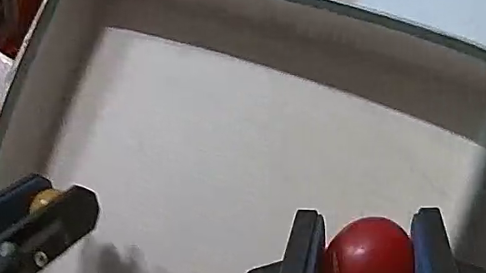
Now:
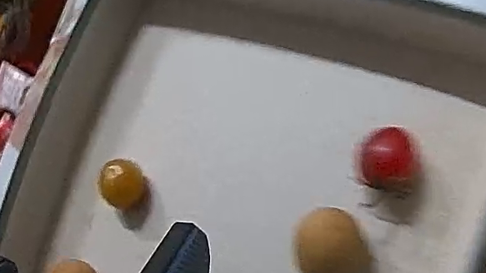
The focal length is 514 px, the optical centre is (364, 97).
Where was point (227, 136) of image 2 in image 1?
[185, 152]
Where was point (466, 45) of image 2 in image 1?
[435, 65]
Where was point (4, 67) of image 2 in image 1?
out of view
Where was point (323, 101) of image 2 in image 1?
[282, 118]
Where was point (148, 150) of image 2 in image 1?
[109, 161]
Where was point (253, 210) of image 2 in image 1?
[210, 232]
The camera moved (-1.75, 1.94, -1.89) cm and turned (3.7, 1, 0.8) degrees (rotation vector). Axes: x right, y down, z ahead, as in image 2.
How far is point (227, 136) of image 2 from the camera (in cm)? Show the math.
Match in image 1: (185, 152)
Lens distortion: too large to triangulate
Depth by eye ≈ 21.8 cm
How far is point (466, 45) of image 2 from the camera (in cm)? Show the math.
Match in image 1: (435, 65)
Lens distortion: small
With the camera's turn undone = (435, 65) rotated by (-3.7, -1, -0.8) degrees = (426, 97)
Disparity in y = 97 − 45 = 52 px
Pixels from centre = 97 − 97 = 0 px
Depth = (focal length × move down − pixels from centre × move ahead) / disparity = (514 × 1.94 − 0 × (-1.89)) / 52 = (997.16 − 0) / 52 = 997.16 / 52 = 19.2 cm
